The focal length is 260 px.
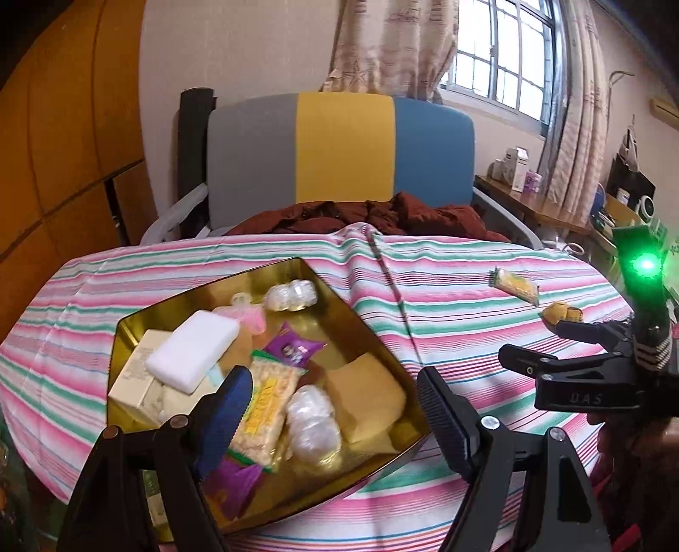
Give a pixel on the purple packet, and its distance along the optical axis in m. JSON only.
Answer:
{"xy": [236, 483], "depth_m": 0.151}

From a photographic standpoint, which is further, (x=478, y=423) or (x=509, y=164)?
(x=509, y=164)

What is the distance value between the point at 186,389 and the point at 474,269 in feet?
1.640

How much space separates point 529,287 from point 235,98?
132.8 centimetres

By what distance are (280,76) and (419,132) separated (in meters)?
0.681

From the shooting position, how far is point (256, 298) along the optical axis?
353 mm

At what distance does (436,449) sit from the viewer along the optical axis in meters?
0.200

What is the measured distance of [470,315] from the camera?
14.02 inches

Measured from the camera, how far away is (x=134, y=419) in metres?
0.197

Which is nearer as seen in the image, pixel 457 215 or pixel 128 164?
pixel 457 215

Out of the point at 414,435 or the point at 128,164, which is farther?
the point at 128,164

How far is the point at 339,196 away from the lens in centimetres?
96.3

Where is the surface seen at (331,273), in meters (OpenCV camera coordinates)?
(-0.004, -0.037, 0.423)

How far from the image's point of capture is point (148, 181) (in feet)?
3.595

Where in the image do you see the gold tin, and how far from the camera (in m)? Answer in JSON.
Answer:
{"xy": [126, 335], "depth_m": 0.263}

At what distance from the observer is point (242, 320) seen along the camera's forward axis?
0.952ft

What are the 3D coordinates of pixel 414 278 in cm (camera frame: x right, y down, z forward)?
(13.3, -2.9, 41.3)

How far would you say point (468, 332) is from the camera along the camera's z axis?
32.8 cm

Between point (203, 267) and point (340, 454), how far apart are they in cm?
38.7

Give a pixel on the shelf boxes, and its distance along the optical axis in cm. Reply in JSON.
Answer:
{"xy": [516, 167], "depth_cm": 95.9}
